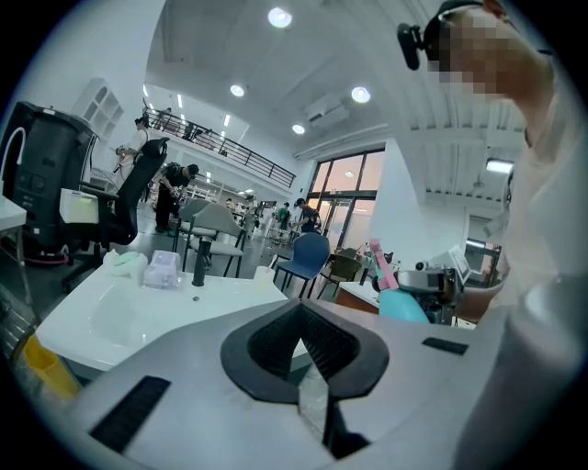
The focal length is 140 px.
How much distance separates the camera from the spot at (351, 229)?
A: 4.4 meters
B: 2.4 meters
A
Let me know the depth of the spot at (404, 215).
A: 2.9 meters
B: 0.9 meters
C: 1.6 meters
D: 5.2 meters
A
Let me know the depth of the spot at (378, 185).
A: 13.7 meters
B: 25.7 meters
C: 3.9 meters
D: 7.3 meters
C
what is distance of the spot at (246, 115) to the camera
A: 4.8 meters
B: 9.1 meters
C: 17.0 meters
A
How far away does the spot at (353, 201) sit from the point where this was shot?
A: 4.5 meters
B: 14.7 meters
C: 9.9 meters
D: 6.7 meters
A
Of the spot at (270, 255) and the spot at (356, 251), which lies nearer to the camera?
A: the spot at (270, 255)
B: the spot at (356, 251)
B
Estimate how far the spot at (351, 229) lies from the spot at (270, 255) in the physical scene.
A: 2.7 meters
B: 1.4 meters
A
